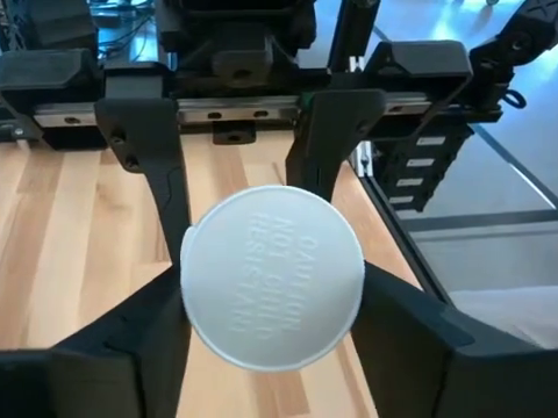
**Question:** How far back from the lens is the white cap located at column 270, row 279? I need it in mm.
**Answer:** I'd say 91 mm.

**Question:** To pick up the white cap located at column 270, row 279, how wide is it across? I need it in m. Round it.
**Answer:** Around 0.04 m, I'd say.

